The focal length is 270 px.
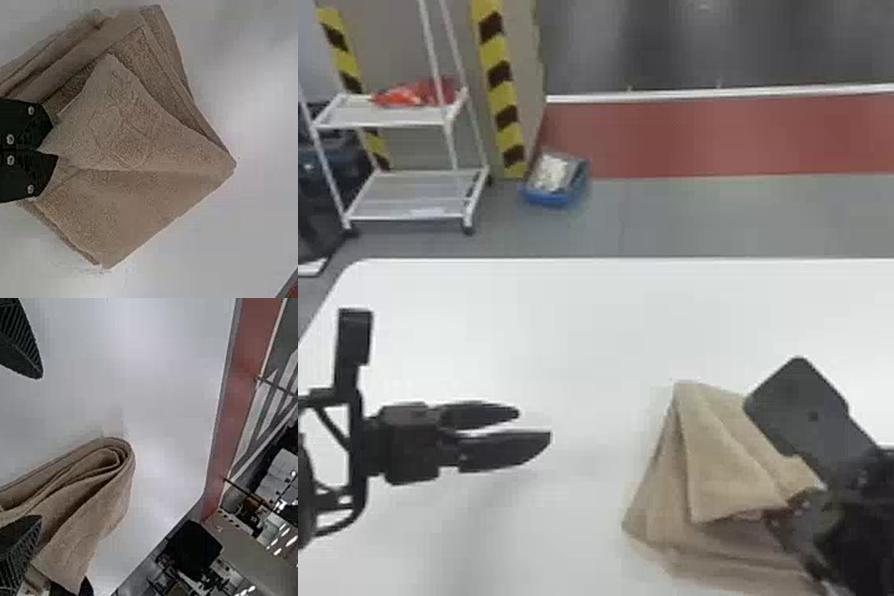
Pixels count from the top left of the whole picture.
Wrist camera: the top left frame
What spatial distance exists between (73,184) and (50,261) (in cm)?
9.1

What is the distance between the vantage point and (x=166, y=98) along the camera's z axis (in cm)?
26.7

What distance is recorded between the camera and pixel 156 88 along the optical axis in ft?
0.855

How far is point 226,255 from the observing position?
0.370 meters

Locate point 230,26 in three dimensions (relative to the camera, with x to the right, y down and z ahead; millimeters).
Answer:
(90, -136, 298)

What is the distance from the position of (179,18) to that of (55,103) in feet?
0.496

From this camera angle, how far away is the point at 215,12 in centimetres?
28.7

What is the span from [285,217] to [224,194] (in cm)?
13.2

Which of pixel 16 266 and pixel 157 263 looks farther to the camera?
pixel 157 263

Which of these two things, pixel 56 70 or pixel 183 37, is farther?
pixel 183 37

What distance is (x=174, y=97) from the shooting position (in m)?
0.270

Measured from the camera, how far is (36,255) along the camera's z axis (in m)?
0.265

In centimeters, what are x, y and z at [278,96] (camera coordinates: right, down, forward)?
(16.8, -6.8, 34.7)

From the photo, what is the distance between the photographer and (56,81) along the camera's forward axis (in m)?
0.228

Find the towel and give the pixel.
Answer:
[129, 124]

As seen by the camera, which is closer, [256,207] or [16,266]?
[16,266]

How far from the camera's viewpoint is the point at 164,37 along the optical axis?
25.8cm
